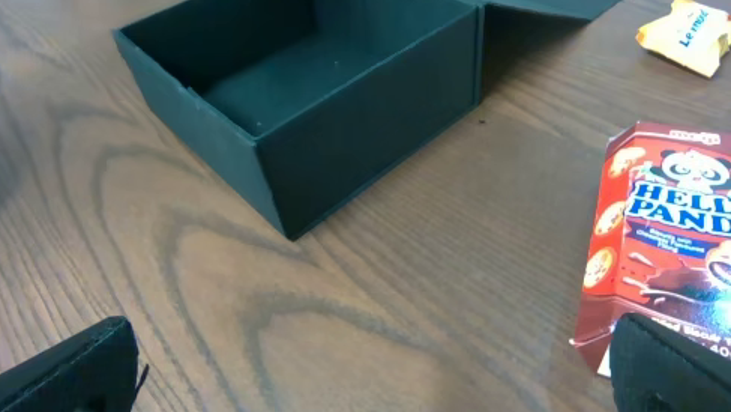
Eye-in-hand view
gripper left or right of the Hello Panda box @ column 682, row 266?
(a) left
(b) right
a
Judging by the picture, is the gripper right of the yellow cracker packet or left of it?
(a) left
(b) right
a
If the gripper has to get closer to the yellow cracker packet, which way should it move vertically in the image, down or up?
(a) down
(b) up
b
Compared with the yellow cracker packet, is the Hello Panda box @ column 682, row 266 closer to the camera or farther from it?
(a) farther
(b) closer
b
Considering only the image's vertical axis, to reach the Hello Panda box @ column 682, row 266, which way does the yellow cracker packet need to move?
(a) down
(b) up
a
